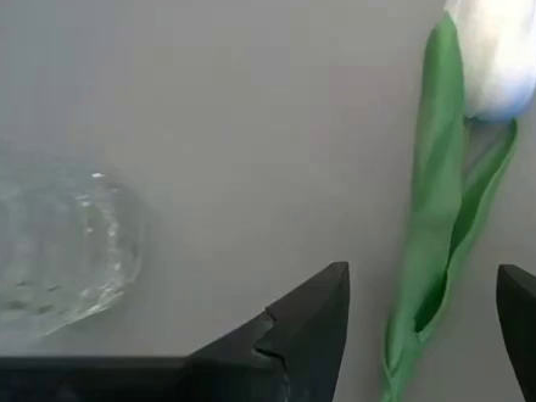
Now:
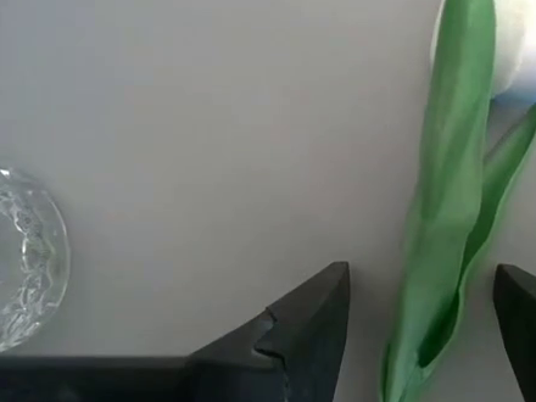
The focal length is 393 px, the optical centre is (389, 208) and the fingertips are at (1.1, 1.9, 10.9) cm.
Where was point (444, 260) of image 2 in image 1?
[433, 246]
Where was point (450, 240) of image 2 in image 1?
[436, 229]
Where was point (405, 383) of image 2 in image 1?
[403, 344]
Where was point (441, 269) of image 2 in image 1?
[435, 254]
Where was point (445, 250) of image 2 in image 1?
[433, 237]
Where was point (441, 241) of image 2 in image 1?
[429, 230]
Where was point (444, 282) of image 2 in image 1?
[433, 262]
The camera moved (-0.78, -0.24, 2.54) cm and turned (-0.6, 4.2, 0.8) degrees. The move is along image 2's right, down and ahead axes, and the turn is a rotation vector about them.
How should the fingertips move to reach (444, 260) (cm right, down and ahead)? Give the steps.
Same point in image 1: (433, 246)
Lens distortion: small
Without the rotation = (433, 246) rotated by (0.6, -4.2, -0.8) degrees = (404, 241)
Shift in x = 404 - 444 = -40 px
Pixels from centre = 404 - 389 = 15 px
Depth = (focal length * move right - pixels from centre * move ahead) / shift = (393 * (-0.78) - 15 * 2.54) / (-40) = (-306.54 - 38.1) / (-40) = -344.64 / (-40) = 8.6 cm
Right of the camera = (x - centre x) * depth / focal length = (444 - 389) * 8.6 / 393 = 1.2 cm
Down from the camera = (y - centre y) * depth / focal length = (260 - 208) * 8.6 / 393 = 1.1 cm
From the fingertips = (right, down, depth) - fingertips = (1.2, 1.1, 8.6) - (1.1, 1.9, 10.9) = (0.1, -0.8, -2.3) cm
Would the fingertips close on that exact spot? maybe
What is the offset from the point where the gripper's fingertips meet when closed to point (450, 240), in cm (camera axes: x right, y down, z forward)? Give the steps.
Same point in image 1: (436, 229)
Lens distortion: small
Without the rotation = (436, 229) rotated by (0.6, -4.2, -0.8) degrees = (407, 224)
Shift in x = 407 - 450 = -43 px
Pixels from centre = 407 - 389 = 18 px
Depth = (focal length * move right - pixels from centre * move ahead) / shift = (393 * (-0.78) - 18 * 2.54) / (-43) = (-306.54 - 45.72) / (-43) = -352.26 / (-43) = 8.2 cm
Right of the camera = (x - centre x) * depth / focal length = (450 - 389) * 8.2 / 393 = 1.3 cm
Down from the camera = (y - centre y) * depth / focal length = (240 - 208) * 8.2 / 393 = 0.7 cm
From the fingertips = (right, down, depth) - fingertips = (1.3, 0.7, 8.2) - (1.1, 1.9, 10.9) = (0.2, -1.2, -2.7) cm
Would the fingertips close on that exact spot? no
